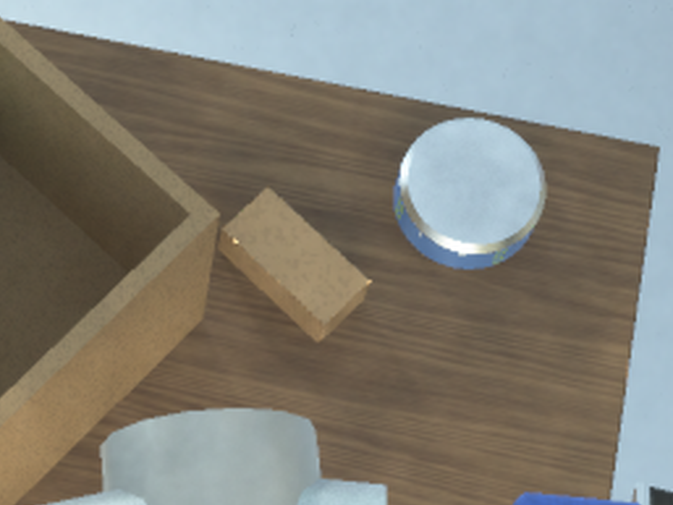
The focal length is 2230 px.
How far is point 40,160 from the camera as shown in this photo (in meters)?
1.269

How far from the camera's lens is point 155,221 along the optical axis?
1.194 m

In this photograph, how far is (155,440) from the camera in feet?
3.125

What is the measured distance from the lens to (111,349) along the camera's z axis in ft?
3.828

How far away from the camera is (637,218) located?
4.442 feet

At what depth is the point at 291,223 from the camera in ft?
4.240

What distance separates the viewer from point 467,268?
132.4 centimetres

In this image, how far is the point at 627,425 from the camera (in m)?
2.082

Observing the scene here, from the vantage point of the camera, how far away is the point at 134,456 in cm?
95.7
